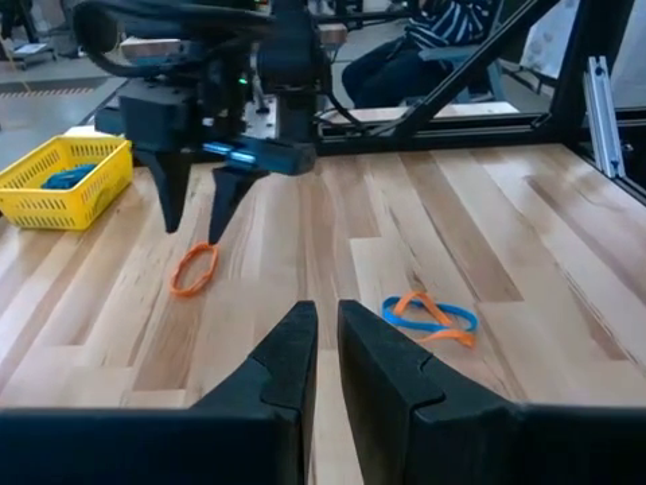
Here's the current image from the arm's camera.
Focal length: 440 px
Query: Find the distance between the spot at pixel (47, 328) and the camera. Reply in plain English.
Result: From where the picture was taken, the spot at pixel (47, 328) is about 343 millimeters away.
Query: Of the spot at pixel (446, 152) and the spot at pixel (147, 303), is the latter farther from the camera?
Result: no
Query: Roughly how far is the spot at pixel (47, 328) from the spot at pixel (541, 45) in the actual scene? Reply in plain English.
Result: A straight line from the spot at pixel (47, 328) to the spot at pixel (541, 45) would be 3500 millimeters long.
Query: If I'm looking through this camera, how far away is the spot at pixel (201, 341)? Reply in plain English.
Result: In camera coordinates, the spot at pixel (201, 341) has a depth of 331 millimeters.
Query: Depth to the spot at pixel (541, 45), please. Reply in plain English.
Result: The spot at pixel (541, 45) is at a depth of 3057 millimeters.
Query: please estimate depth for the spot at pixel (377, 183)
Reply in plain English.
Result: Relative to the camera, the spot at pixel (377, 183) sits at a depth of 536 millimeters.
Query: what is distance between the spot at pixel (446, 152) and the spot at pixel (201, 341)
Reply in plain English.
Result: A string stretched from the spot at pixel (446, 152) to the spot at pixel (201, 341) would measure 425 millimeters.
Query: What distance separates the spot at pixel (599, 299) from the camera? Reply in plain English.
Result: Looking through the camera, the spot at pixel (599, 299) is about 364 millimeters away.
